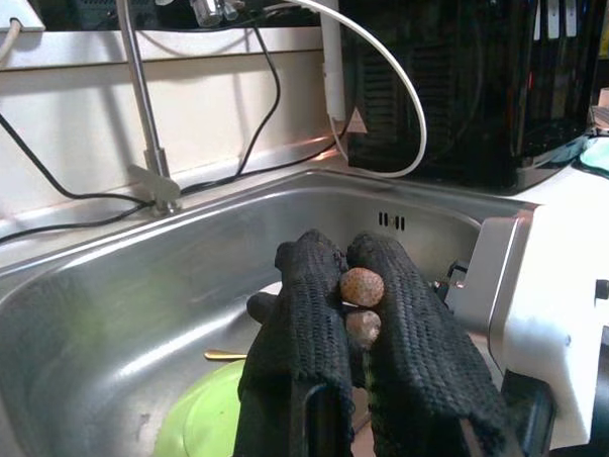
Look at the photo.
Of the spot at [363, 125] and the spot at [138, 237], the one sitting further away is the spot at [363, 125].
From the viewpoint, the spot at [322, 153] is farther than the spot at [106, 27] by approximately 221 millimetres.
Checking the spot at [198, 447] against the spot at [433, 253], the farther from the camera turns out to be the spot at [433, 253].
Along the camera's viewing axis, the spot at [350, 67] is 642 millimetres out.
